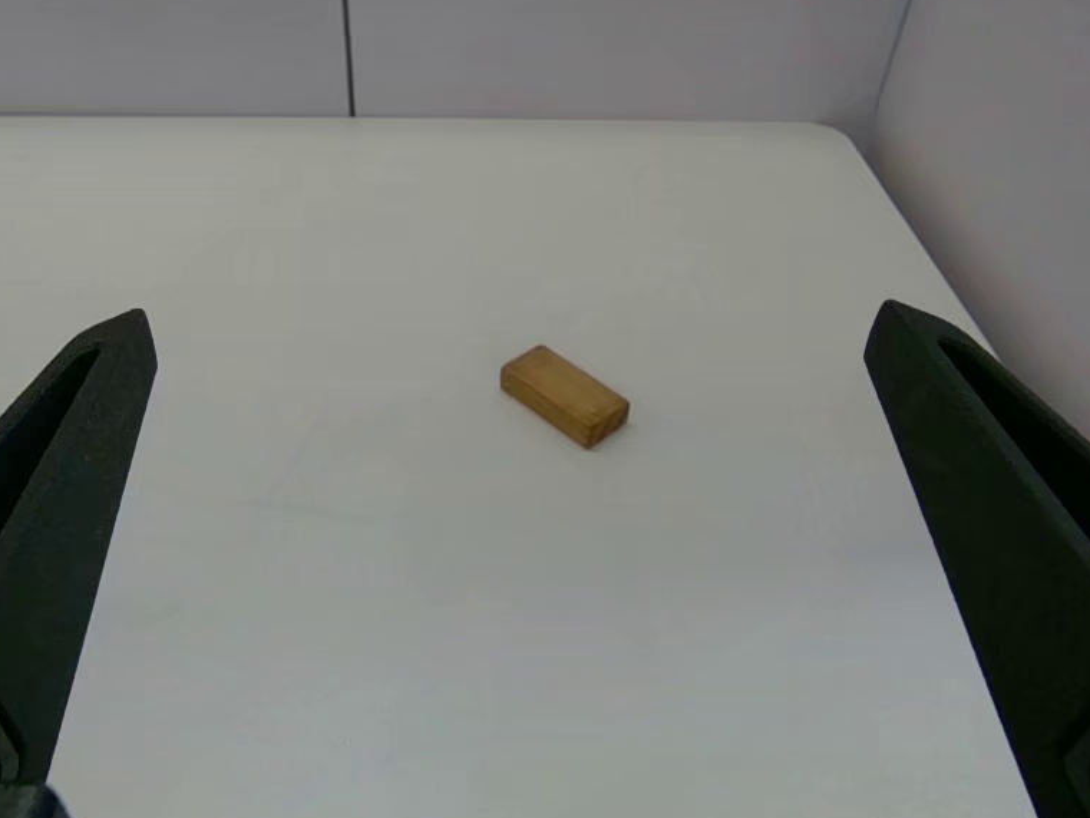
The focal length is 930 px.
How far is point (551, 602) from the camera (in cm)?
36.2
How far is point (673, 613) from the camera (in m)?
0.36
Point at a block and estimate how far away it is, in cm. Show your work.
Position in the image: (551, 385)
Edges: (513, 360), (614, 430)
Size in the image = √((614 - 513)² + (430 - 360)²) = 123 px
Physical size ≈ 6.1 cm
Distance = focal length × physical size / size in the image = 930 × 6.1 / 123 = 46.1 cm
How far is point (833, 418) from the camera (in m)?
0.44
